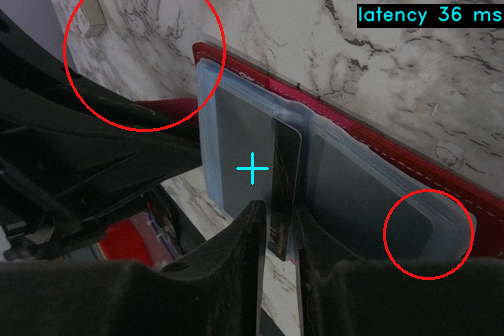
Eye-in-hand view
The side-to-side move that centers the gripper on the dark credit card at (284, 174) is 0.3 cm right.
